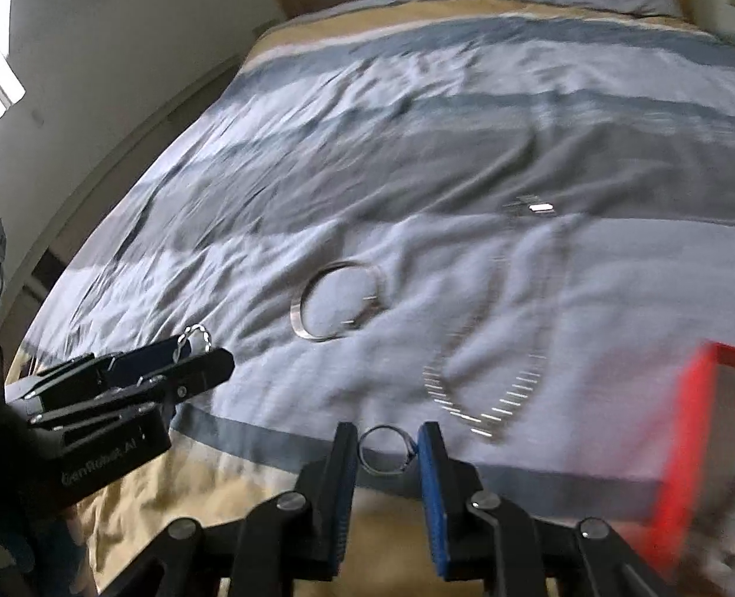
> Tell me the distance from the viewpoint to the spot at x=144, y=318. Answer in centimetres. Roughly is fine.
35
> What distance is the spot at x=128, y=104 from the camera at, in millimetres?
1171
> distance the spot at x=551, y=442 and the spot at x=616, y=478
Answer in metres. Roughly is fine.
0.04
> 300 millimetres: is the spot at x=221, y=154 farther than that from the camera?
Yes.
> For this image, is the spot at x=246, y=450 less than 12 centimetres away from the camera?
No.
